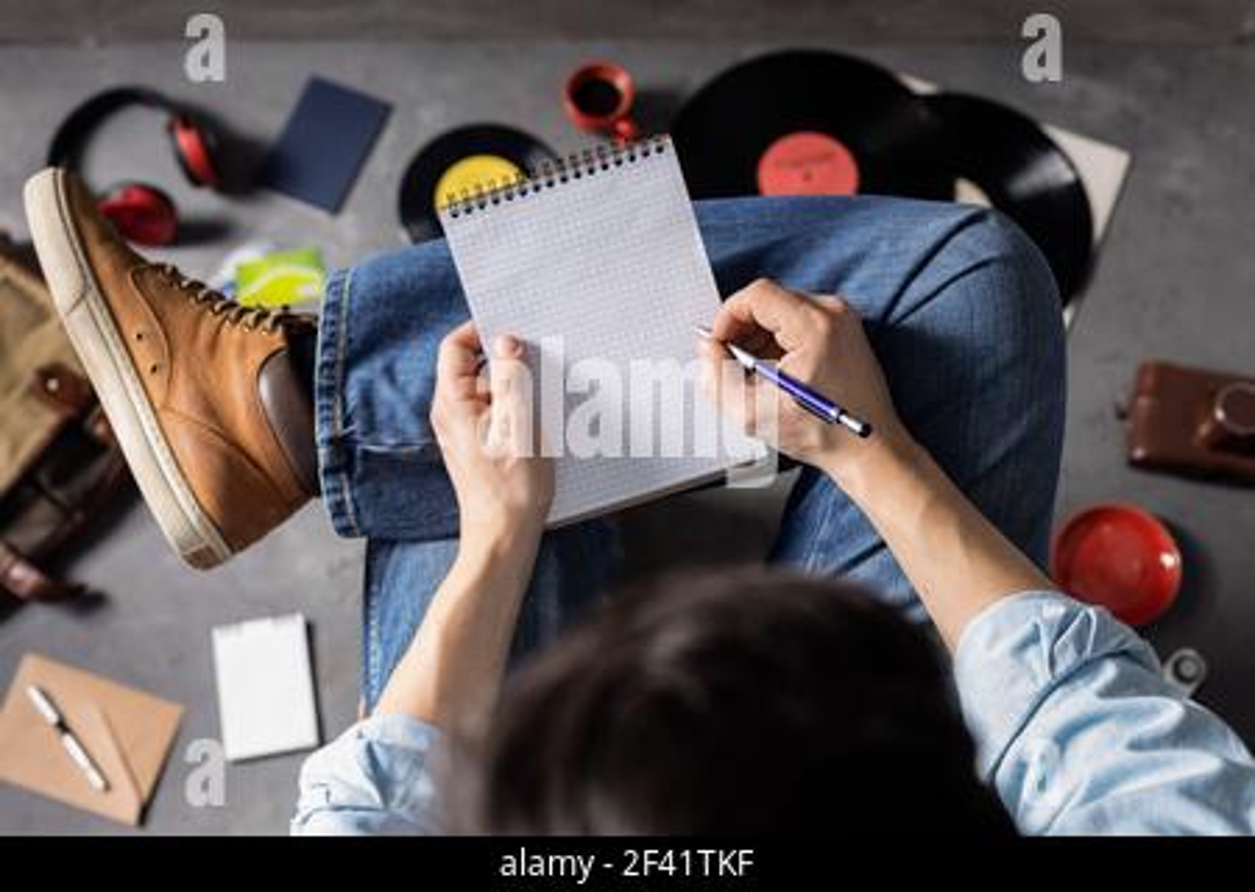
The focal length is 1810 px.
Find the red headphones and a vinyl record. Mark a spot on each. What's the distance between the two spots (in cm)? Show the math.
Red headphones: pixel (135, 196), depth ≈ 174.6 cm
Vinyl record: pixel (810, 132), depth ≈ 175.1 cm
Difference in the image plane ≈ 65.6 cm
Depth difference = 175.1 - 174.6 = 0.5 cm
Distance = sqrt(difference in the image plane^2 + depth difference^2) = sqrt(65.6^2 + 0.5^2) = 65.6 cm
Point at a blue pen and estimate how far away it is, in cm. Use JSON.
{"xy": [796, 388], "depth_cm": 131.0}
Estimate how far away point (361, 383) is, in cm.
141.3
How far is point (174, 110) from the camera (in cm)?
178.2
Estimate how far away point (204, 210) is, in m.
1.804
